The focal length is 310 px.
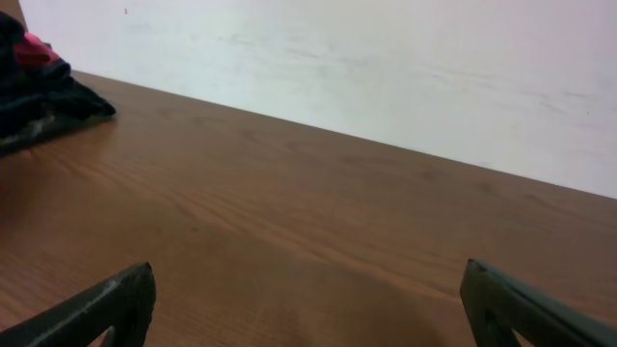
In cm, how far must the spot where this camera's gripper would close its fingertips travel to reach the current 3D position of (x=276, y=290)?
21.6

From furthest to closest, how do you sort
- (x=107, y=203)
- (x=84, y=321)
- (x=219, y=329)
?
(x=107, y=203)
(x=219, y=329)
(x=84, y=321)

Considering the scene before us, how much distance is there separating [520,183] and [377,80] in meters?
0.301

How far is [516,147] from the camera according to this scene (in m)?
0.533

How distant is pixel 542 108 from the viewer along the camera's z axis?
19.46 inches

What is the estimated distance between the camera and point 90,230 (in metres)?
0.335

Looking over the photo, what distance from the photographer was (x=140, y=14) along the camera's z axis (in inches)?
26.54

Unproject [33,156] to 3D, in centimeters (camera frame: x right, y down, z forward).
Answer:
(-39.2, -2.2, 44.6)

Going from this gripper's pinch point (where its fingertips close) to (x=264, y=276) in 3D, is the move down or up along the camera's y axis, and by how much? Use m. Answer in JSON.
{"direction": "down", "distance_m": 0.068}

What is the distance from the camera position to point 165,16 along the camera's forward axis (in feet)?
2.150

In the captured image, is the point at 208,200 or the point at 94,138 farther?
the point at 94,138

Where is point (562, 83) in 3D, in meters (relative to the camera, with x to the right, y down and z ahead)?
(0.391, -0.135, 0.471)

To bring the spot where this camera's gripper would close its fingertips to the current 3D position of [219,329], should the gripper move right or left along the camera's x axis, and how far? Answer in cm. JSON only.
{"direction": "left", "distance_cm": 7.1}

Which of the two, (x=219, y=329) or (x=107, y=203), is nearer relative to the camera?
(x=219, y=329)

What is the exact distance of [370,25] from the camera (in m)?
0.529

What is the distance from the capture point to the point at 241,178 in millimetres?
454

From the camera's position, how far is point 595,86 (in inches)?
18.09

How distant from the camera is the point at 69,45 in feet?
2.561

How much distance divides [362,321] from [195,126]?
0.460 m

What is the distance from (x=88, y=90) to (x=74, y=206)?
0.284 meters

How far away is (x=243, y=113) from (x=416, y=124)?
0.354 meters

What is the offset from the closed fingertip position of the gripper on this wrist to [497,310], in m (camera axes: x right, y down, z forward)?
(0.049, 0.000, -0.017)

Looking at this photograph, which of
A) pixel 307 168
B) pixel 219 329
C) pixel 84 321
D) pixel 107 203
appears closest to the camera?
pixel 84 321

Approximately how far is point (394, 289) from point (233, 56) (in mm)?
539

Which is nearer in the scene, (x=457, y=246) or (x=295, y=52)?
(x=457, y=246)

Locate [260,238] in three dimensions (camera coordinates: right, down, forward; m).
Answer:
(-0.050, 0.075, 0.352)

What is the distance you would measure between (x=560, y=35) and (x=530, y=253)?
0.320 meters
